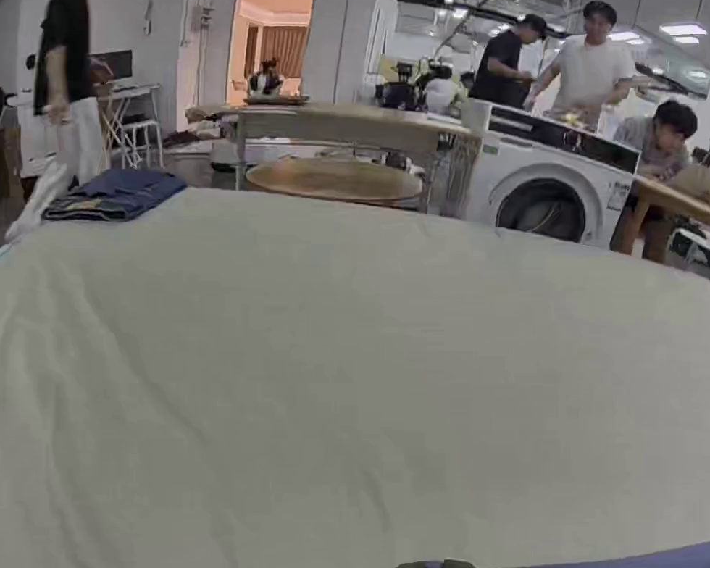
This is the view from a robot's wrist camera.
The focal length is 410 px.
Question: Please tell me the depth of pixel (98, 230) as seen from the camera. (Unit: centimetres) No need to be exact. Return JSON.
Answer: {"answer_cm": 69}

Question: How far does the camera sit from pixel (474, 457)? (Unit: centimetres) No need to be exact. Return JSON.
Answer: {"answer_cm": 31}

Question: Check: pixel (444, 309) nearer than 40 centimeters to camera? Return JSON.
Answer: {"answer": false}

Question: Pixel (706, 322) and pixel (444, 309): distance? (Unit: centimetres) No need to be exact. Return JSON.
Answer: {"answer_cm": 62}

